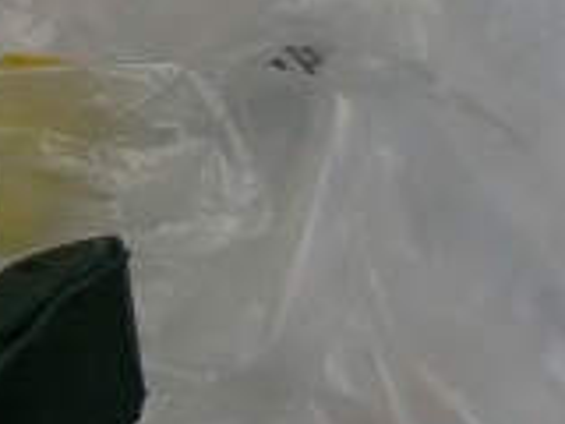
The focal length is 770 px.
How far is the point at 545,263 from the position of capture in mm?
182

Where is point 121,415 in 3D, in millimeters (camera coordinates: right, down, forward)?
(-18, 24, 93)

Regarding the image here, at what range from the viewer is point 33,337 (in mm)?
75

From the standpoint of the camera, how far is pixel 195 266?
199 millimetres

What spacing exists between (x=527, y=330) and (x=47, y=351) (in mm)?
119

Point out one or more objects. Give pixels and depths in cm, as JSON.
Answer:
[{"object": "bag", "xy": [453, 312], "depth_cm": 17.5}]

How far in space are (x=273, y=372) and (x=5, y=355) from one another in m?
0.107

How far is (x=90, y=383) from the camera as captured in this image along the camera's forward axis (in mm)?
85

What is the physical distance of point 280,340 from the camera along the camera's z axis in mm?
180

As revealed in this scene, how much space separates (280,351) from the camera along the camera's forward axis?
17.8cm

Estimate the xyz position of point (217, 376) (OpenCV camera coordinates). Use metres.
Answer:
(-0.014, 0.037, 0.176)

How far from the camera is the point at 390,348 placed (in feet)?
0.564

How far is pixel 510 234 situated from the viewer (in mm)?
191
